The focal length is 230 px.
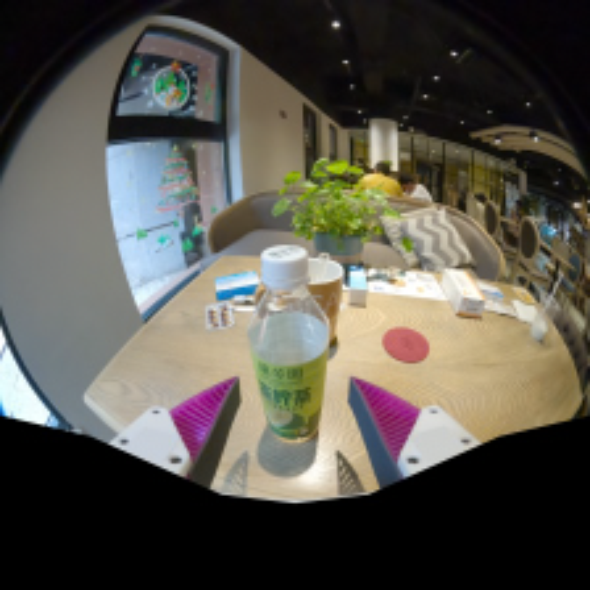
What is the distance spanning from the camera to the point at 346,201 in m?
0.487

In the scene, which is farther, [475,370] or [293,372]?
[475,370]

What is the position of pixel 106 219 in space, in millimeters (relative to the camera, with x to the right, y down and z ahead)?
(-716, -278, 601)

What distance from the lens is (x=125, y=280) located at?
29.58 inches

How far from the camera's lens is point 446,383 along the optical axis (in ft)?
0.916

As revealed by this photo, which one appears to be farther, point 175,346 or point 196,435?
point 175,346

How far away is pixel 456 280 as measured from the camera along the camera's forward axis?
463 mm

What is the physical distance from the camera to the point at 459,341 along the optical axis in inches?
14.02

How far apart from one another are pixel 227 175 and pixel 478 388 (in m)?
2.000

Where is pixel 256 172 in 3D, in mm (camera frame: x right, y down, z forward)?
(-366, -1117, 1894)

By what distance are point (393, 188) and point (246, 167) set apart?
4.716ft

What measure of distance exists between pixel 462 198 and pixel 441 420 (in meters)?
6.909

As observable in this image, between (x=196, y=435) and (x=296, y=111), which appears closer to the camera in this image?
(x=196, y=435)

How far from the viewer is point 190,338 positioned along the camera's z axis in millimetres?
390

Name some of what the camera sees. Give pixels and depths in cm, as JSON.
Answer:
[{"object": "white-capped bottle", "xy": [291, 348], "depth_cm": 15.2}, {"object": "potted plant", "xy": [335, 206], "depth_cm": 49.1}, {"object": "wooden table", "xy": [159, 370], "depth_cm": 31.6}]

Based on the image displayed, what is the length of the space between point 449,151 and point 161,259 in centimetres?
679.6

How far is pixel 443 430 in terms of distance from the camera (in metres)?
0.069

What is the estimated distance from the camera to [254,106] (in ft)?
5.129
